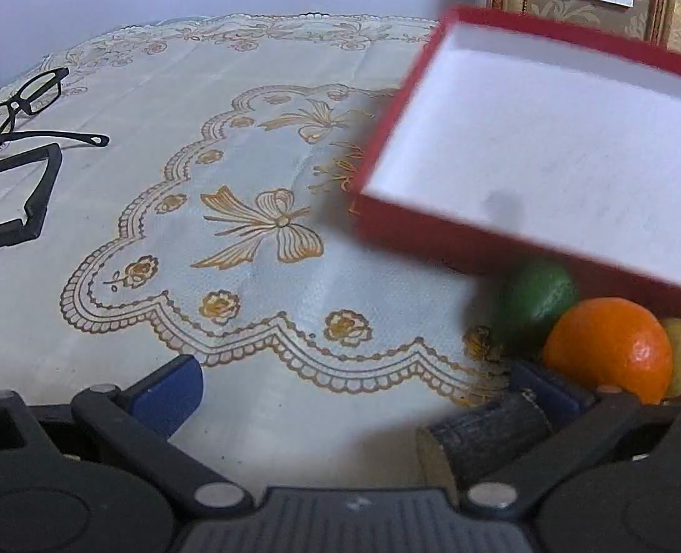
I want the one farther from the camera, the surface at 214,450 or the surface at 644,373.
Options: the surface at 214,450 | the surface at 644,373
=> the surface at 214,450
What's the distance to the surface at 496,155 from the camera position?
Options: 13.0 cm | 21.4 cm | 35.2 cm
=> 21.4 cm
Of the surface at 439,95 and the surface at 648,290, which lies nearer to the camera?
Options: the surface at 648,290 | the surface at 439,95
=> the surface at 648,290
